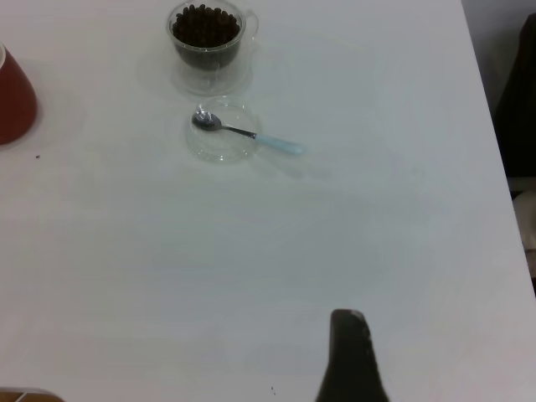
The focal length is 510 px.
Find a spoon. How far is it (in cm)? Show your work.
Location: (203, 119)
Edge pixels: (194, 115), (298, 154)
Size in pixels = √((298 − 194)² + (154 − 115)²) = 111 px
Actual size ≈ 12.7 cm
Distance = focal length × actual size / size in pixels = 510 × 12.7 / 111 = 58.4 cm
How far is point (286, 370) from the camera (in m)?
0.448
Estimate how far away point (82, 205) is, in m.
0.524
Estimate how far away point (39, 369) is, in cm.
44.2
